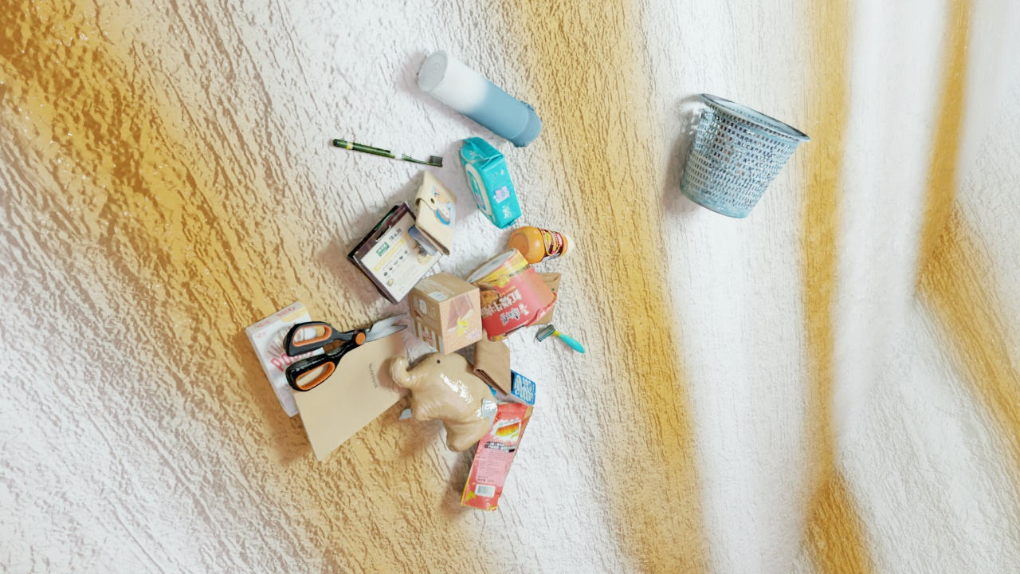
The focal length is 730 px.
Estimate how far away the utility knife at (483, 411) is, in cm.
129.9
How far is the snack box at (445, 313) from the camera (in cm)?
117.3
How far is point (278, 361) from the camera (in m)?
1.05
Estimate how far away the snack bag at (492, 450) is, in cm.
139.4
